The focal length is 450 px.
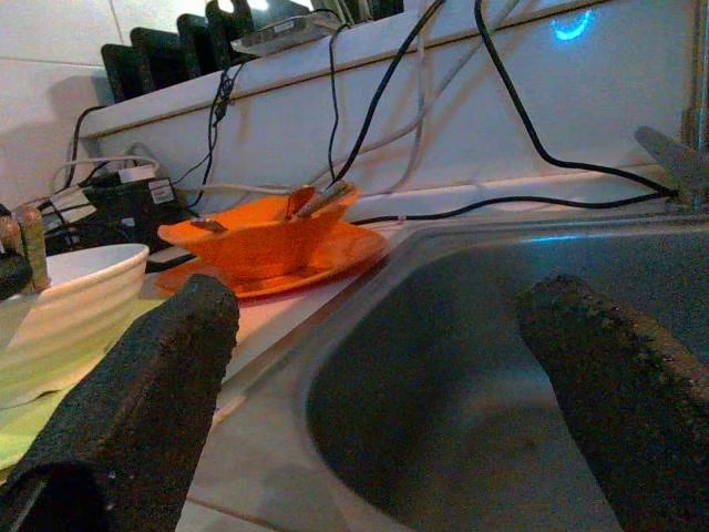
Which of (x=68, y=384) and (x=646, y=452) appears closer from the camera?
(x=646, y=452)

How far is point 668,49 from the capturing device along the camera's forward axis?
0.38m

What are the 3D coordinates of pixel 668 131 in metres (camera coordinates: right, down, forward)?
(0.284, -0.118, 0.396)

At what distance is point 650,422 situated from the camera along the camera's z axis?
0.07 meters

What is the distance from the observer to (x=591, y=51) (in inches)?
15.83

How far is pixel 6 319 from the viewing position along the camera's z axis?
197mm

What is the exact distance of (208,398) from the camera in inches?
3.36

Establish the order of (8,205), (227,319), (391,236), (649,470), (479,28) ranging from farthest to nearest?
(8,205) → (391,236) → (479,28) → (227,319) → (649,470)

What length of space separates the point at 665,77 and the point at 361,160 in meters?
0.31

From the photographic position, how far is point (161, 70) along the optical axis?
27.98 inches

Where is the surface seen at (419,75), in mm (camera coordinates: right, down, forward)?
(70, -198, 468)

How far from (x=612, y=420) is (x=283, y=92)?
55.6cm

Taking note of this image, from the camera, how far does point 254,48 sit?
524 millimetres

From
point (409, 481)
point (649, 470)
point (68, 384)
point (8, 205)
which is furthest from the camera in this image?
point (8, 205)

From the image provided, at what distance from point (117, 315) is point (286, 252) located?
15.5cm

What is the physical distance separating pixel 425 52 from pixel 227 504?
17.83 inches

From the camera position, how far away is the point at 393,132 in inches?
19.93

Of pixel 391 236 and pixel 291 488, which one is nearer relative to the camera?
pixel 291 488

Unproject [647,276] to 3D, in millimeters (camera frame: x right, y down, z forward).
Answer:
(250, 12, 374)

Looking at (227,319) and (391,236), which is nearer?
(227,319)

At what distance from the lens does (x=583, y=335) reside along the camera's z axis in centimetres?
8.0

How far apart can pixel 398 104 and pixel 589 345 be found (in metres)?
0.46

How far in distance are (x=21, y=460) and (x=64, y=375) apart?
22.1 cm
